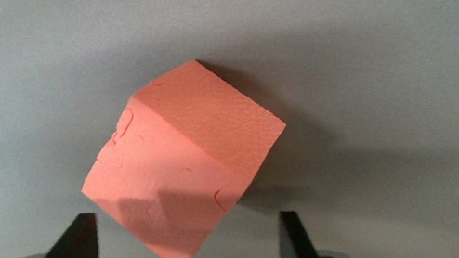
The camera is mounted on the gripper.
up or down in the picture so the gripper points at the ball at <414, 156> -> not found
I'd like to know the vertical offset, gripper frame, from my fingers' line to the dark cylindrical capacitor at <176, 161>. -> not visible
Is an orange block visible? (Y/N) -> Y
